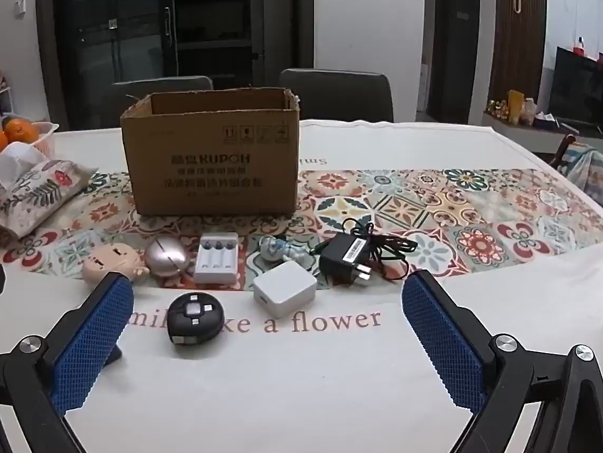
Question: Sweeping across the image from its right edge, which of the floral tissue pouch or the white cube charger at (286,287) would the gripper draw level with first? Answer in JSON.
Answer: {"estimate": "the white cube charger"}

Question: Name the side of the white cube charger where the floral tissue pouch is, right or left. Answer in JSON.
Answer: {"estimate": "left"}

